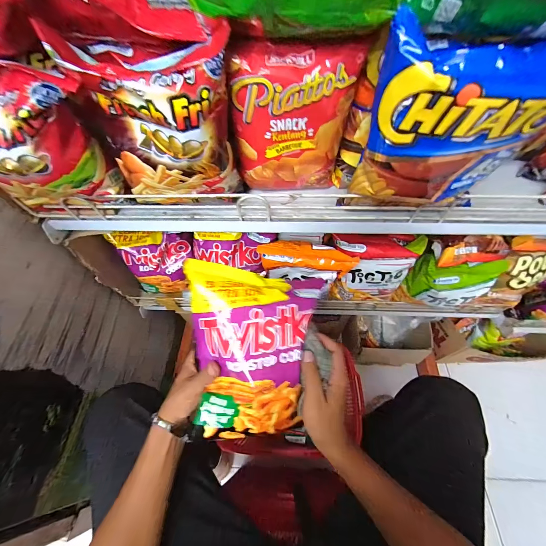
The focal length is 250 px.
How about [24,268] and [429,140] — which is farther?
[24,268]

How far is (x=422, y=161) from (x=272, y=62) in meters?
0.170

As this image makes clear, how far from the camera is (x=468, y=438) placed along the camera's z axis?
0.410m

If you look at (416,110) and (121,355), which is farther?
(121,355)

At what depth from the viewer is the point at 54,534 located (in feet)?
1.368

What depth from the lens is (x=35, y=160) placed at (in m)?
0.253

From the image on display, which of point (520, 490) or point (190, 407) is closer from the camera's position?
point (190, 407)

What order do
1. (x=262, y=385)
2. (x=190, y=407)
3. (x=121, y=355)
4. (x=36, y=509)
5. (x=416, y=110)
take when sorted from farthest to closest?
(x=121, y=355), (x=36, y=509), (x=190, y=407), (x=262, y=385), (x=416, y=110)

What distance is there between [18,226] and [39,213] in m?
0.030

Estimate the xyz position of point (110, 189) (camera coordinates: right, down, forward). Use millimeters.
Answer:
(-209, -107, 325)

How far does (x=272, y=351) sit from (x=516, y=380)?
122.3 cm

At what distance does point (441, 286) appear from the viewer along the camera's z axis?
1.431ft

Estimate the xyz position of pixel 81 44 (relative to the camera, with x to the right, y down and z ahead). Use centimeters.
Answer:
(-19.7, -23.5, 26.1)

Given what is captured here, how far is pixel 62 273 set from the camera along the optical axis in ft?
1.394

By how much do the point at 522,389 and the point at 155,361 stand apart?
4.404ft

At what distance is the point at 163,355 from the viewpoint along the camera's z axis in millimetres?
760

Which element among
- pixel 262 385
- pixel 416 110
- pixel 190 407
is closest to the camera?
pixel 416 110

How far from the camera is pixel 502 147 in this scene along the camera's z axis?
0.227 m

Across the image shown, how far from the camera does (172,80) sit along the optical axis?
216 mm

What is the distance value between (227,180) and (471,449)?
55.4 cm

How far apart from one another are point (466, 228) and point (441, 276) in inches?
3.37

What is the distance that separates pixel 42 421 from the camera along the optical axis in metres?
0.397

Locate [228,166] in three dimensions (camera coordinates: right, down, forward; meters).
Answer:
(-0.054, -0.130, 0.309)
